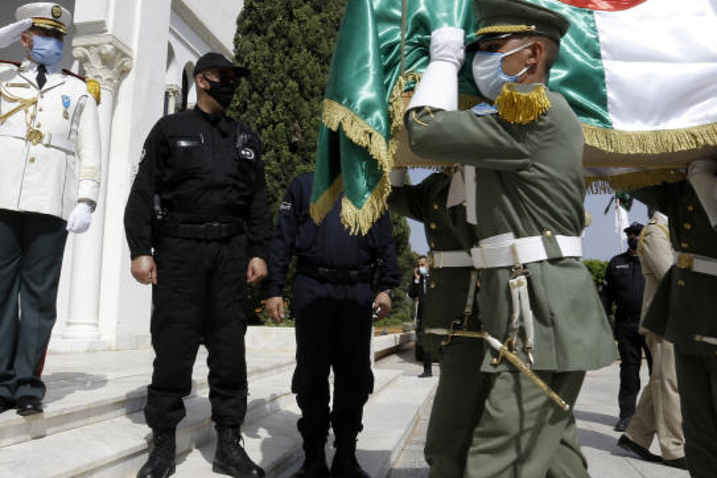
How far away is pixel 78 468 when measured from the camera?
10.4 feet

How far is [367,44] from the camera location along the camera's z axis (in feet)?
8.63

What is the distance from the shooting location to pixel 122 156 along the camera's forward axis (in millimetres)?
8220

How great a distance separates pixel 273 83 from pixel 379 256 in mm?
9707

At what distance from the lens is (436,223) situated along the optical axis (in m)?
3.00

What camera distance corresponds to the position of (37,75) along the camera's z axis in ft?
12.3

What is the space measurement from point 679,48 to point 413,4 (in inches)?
45.0

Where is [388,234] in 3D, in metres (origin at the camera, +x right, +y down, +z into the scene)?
(0.19, -0.03, 4.50)

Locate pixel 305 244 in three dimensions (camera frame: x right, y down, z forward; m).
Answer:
(-0.32, 0.03, 4.23)

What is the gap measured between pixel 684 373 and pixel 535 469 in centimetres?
144

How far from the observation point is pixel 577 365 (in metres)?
2.24

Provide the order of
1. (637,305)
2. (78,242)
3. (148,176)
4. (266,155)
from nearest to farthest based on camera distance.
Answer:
(148,176) → (637,305) → (78,242) → (266,155)

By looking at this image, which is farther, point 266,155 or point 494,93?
point 266,155

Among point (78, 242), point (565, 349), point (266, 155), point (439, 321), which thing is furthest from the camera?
point (266, 155)

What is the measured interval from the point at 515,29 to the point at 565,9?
28.4 inches

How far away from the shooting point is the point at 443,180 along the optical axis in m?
3.03

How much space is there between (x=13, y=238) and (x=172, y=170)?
86cm

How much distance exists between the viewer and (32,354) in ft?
11.6

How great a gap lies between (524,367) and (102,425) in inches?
104

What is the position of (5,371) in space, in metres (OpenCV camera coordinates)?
(-1.77, 0.66, 3.54)

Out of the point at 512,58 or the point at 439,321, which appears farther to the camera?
the point at 439,321

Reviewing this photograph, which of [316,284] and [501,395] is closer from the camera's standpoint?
[501,395]

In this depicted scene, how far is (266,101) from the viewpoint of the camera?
13.5 meters
